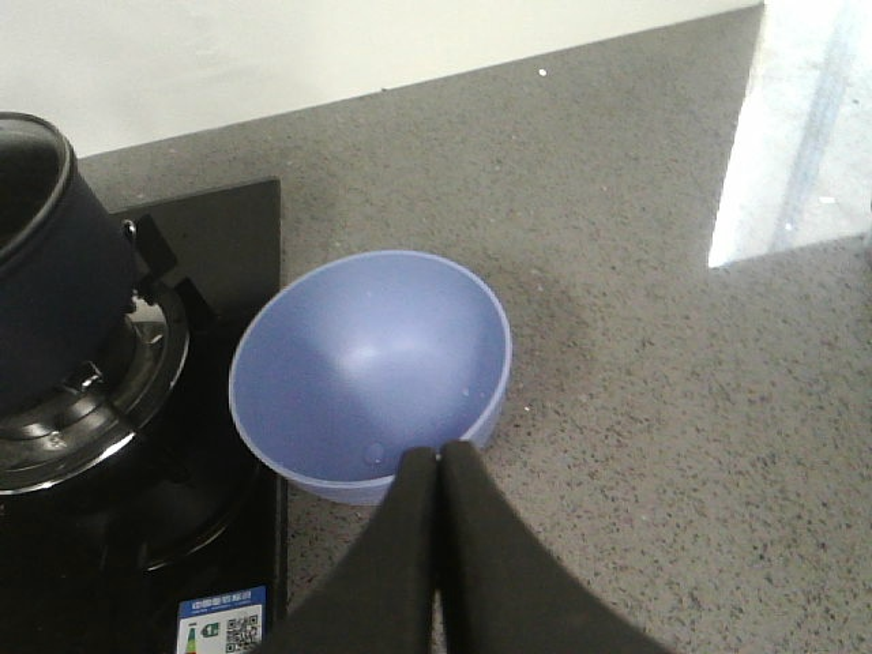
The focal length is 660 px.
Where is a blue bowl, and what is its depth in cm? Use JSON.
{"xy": [376, 357], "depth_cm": 41.0}
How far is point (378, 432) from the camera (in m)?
0.393
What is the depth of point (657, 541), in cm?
33.7
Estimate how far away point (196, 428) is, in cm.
41.9
